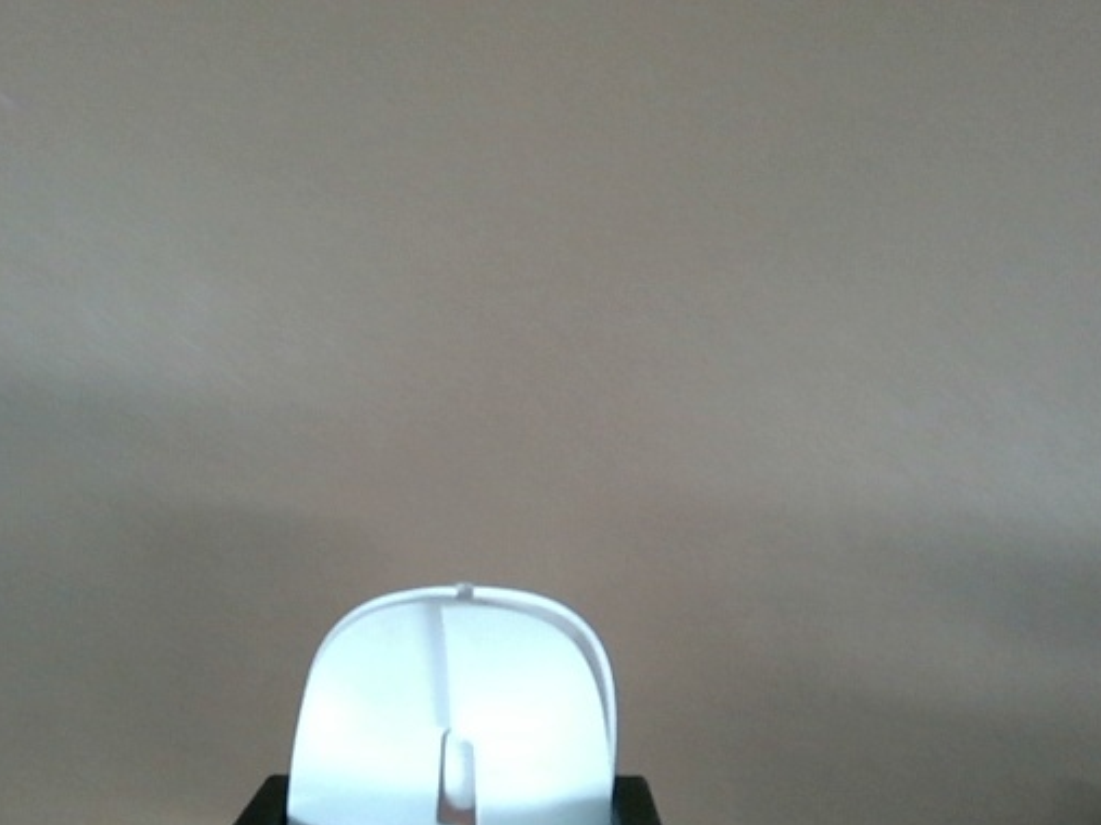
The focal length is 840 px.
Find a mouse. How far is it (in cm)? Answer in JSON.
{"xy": [452, 745], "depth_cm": 14.5}
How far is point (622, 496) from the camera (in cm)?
29.7
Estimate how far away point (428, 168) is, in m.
0.29
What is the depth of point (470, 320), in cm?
29.2
